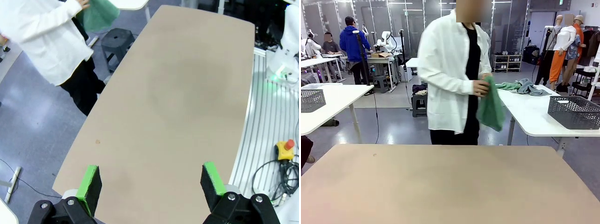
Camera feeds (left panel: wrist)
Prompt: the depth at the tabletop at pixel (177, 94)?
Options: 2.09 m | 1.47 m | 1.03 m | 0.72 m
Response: 0.72 m

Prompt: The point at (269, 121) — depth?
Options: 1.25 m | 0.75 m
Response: 0.75 m

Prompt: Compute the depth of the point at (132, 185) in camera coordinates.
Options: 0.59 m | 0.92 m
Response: 0.59 m

